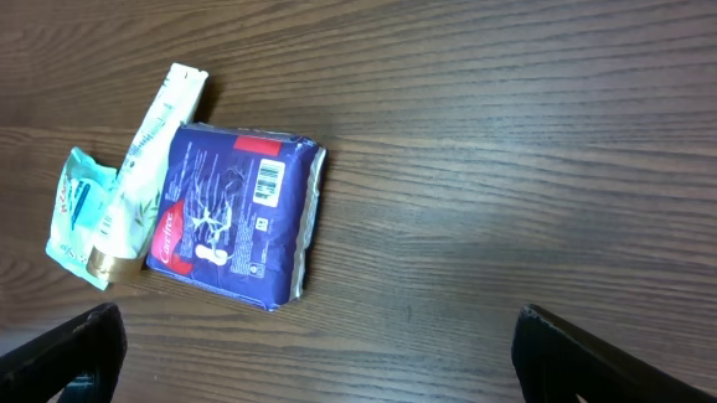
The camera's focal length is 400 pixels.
Q1. After going 96 millimetres forward, am I still short of the purple pack at <241, 186>?
A: No B: Yes
A1. B: Yes

Q2. how far from the teal packet at <87, 180> are the gripper tips right now
A: 384 millimetres B: 226 millimetres
A2. A: 384 millimetres

Q3. Measure the sideways offset of the purple pack at <241, 186> from the jaws.
A: left: 57 millimetres B: right: 57 millimetres
A3. A: left: 57 millimetres

